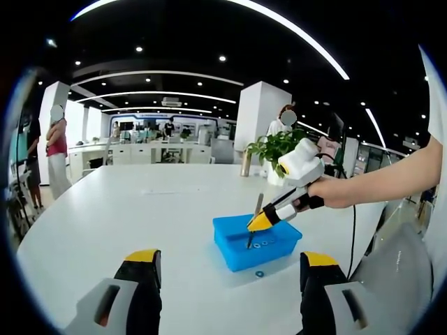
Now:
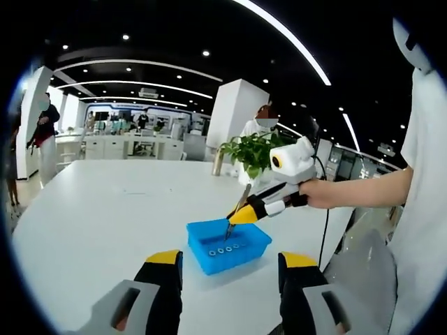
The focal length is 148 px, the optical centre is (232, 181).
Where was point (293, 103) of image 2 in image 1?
[316, 102]
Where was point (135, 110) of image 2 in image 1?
[159, 119]
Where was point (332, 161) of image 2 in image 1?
[360, 160]
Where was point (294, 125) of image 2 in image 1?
[319, 124]
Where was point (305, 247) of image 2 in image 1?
[336, 244]
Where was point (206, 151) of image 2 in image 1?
[234, 155]
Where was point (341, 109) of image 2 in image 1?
[363, 104]
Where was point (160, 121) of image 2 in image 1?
[186, 129]
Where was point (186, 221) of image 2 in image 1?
[212, 217]
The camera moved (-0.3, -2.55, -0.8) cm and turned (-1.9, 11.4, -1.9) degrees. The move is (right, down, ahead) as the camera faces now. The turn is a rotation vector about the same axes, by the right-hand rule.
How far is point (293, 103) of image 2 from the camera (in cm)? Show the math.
Same point in image 1: (316, 102)
Lens distortion: too large to triangulate
Depth ≈ 346.0 cm
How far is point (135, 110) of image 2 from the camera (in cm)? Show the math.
Same point in image 1: (159, 119)
Lens distortion: too large to triangulate
Depth ≈ 367.0 cm
